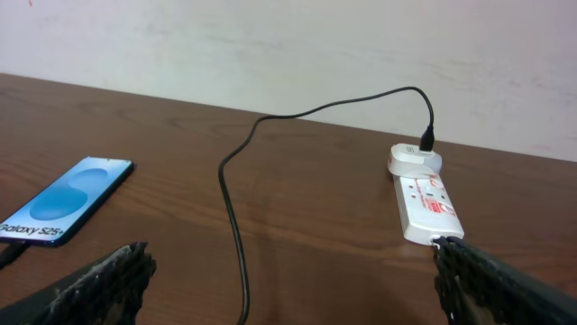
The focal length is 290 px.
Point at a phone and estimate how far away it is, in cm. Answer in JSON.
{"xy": [47, 221], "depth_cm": 31.0}
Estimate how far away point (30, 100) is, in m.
0.612
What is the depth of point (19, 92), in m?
0.647
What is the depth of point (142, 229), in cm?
32.6
